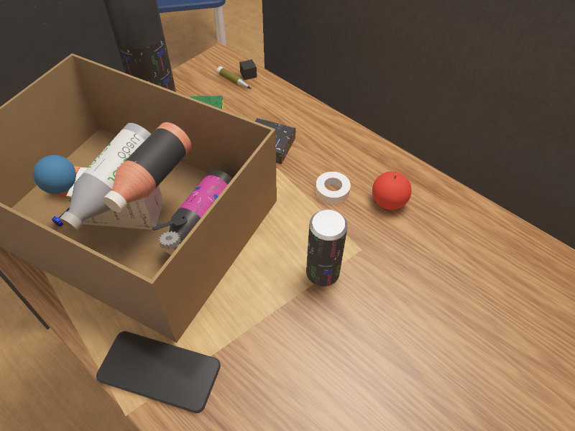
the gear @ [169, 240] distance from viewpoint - 76 centimeters.
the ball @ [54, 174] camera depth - 71 centimeters.
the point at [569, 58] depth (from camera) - 80 centimeters.
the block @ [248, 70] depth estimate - 107 centimeters.
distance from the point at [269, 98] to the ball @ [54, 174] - 49 centimeters.
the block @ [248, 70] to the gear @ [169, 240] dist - 48 centimeters.
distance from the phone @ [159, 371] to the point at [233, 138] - 37 centimeters.
